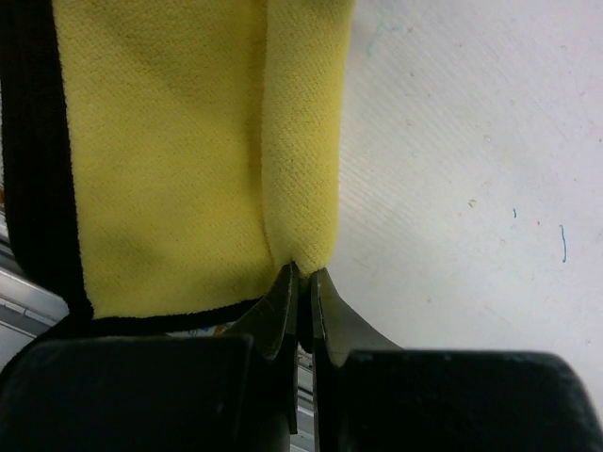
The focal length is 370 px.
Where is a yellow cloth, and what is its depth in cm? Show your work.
Position in the image: (203, 103)
Edge pixels: (72, 159), (337, 159)
Size in the image = 337 − 72 = 265 px
Physical size ≈ 10.5 cm
Depth = focal length × physical size ÷ size in the image = 370 × 10.5 ÷ 265 = 14.7 cm
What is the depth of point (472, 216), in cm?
20.3
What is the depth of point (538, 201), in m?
0.215
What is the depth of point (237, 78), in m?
0.154
